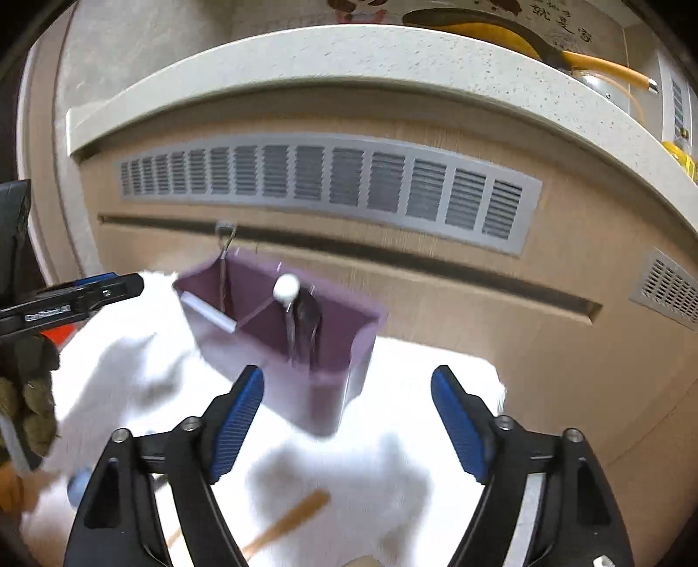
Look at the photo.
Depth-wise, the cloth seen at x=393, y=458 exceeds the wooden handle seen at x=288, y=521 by 2 inches.
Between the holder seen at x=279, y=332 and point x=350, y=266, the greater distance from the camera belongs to point x=350, y=266.
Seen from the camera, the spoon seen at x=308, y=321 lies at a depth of 9 inches.
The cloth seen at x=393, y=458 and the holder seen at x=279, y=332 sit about 6 inches from each other.
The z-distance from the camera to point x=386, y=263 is 11 inches.
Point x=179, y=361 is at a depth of 10 inches.
